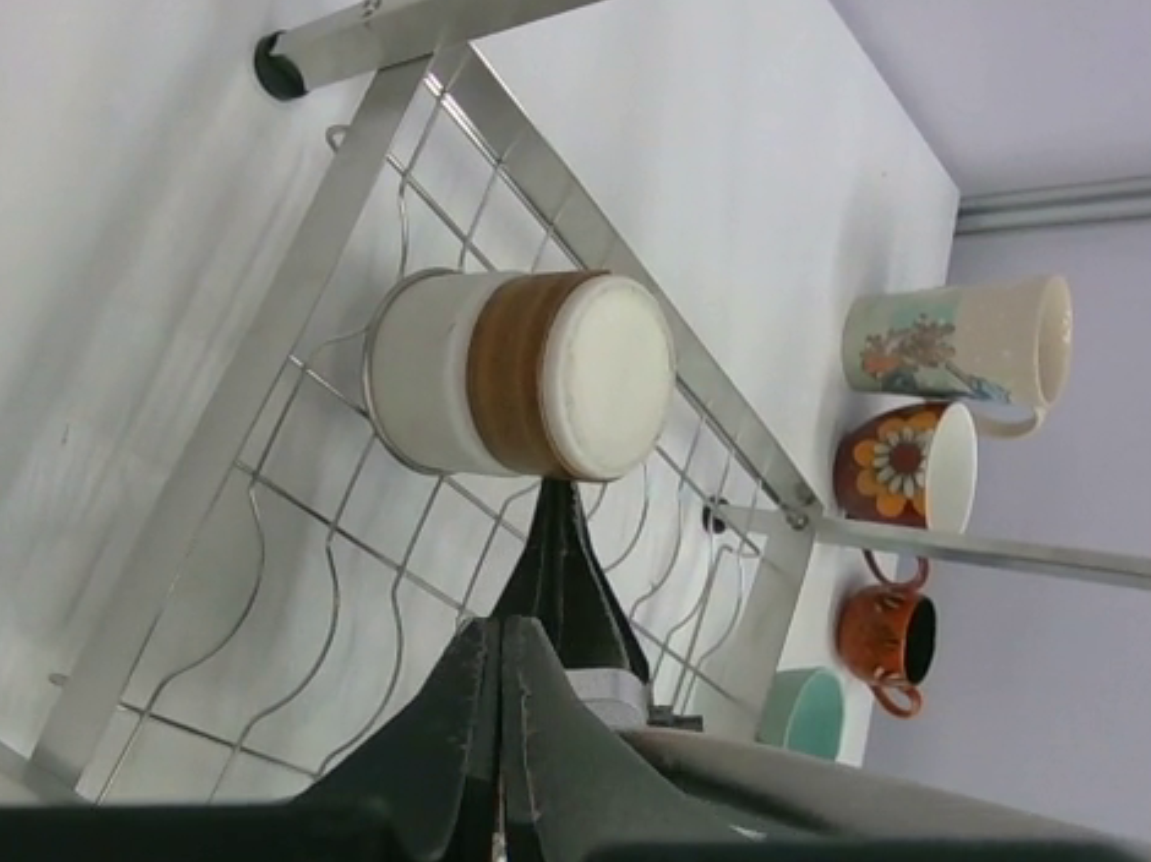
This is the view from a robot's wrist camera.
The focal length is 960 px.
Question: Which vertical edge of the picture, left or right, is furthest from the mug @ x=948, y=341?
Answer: left

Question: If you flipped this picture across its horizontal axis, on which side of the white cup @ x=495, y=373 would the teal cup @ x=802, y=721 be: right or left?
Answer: right

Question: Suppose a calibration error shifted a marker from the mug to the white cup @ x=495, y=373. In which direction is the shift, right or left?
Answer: left

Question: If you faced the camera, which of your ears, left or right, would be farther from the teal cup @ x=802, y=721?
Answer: right

